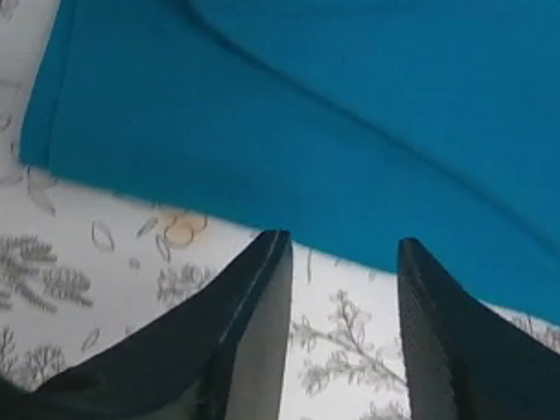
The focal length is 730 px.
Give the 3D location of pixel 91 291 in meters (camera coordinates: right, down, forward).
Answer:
(-0.054, 0.024, 0.218)

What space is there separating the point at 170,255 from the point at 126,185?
0.03 meters

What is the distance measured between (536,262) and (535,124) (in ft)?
0.15

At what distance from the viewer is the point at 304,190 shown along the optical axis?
0.22 m

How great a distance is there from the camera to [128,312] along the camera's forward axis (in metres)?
0.22

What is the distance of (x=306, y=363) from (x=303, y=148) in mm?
69

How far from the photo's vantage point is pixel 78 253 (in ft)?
0.70

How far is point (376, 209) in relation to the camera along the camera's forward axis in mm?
222

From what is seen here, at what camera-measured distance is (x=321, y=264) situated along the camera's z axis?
22.6 centimetres

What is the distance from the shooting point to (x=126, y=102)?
203 mm

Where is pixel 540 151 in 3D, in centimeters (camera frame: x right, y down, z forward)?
(8.4, -1.9, 22.5)

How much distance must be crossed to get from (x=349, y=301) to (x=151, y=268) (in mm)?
62

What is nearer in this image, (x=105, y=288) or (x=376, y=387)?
(x=105, y=288)

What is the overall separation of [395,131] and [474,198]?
3.5 cm

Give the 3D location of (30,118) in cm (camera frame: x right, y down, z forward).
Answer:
(-6.8, -2.5, 20.2)

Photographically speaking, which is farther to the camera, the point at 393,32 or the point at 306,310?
the point at 306,310

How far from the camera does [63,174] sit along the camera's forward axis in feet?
0.68

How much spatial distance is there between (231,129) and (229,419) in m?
0.14

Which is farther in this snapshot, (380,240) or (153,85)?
(380,240)

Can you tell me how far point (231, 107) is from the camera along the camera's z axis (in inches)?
8.19

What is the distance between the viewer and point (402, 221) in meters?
0.23
